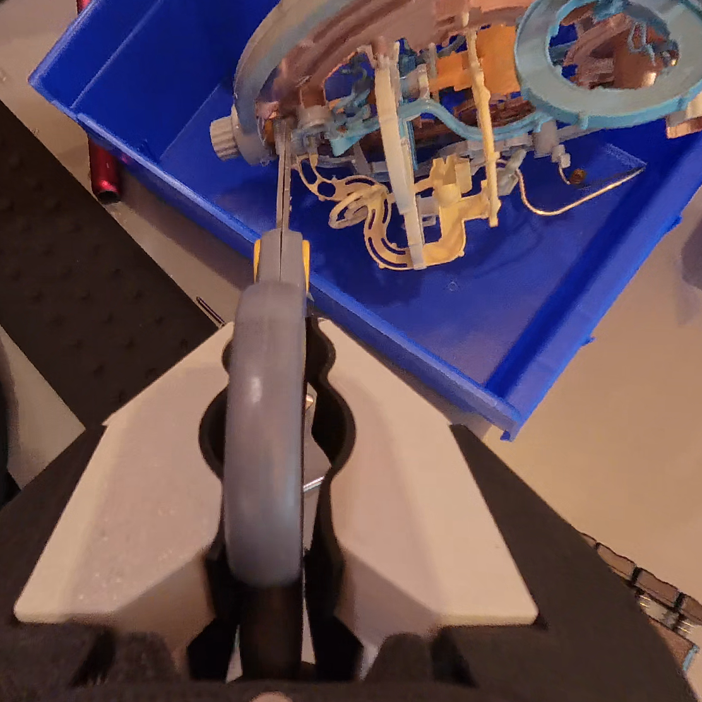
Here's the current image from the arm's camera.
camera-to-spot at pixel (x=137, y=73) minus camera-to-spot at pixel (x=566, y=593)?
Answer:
22 centimeters.
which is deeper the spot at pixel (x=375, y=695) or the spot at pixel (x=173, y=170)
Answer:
The spot at pixel (x=173, y=170).
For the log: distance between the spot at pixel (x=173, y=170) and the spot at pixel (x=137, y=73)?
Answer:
6 centimeters.
